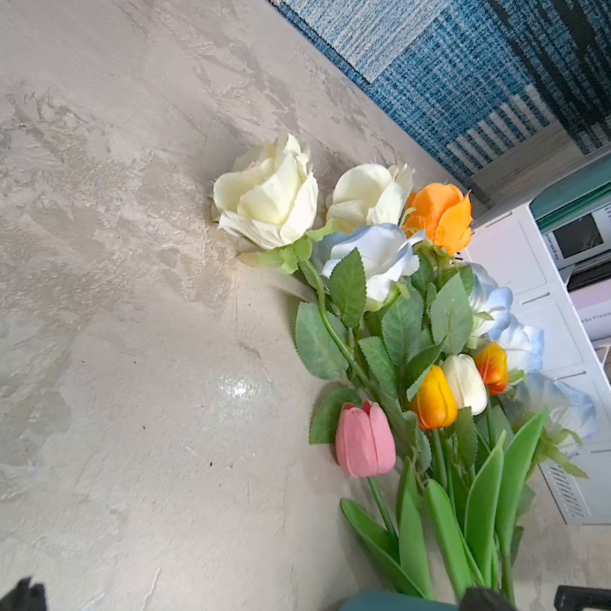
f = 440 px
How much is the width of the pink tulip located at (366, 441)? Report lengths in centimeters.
3.5 centimeters
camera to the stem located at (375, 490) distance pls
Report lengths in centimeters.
29.5 centimeters
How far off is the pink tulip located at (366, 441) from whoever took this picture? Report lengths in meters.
0.269 meters
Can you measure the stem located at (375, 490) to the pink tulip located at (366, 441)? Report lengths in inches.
1.8 inches
